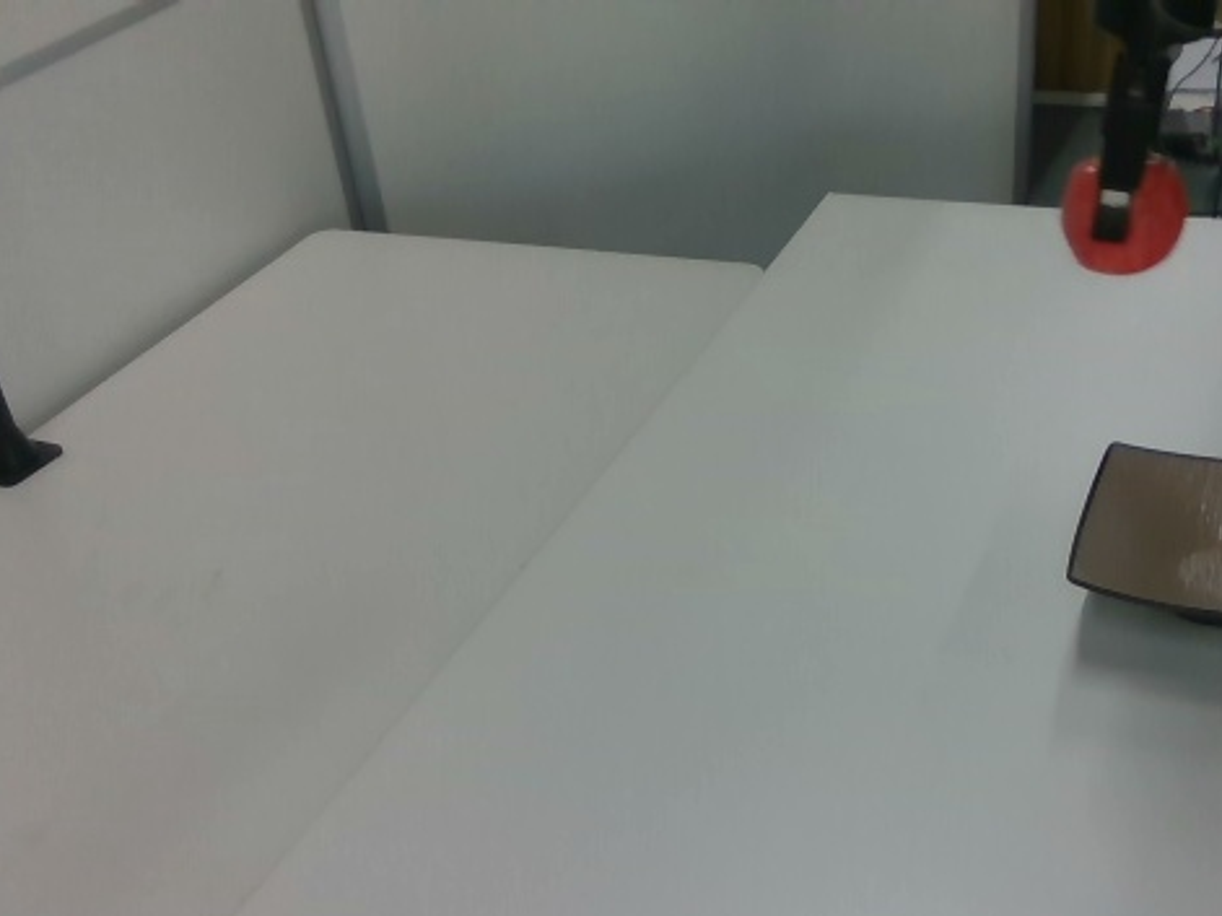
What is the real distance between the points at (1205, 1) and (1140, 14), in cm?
3.8
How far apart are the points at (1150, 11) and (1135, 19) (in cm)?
1.0
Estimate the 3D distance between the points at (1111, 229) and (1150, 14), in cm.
13.1
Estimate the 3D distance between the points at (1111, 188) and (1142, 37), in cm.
9.0
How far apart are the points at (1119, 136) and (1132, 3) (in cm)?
7.4
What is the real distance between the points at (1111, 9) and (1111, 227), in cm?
13.0
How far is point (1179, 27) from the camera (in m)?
0.928
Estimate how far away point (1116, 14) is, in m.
0.935
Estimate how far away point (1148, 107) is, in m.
0.926
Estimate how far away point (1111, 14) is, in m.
0.938
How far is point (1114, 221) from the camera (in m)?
0.997
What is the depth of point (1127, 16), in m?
0.932
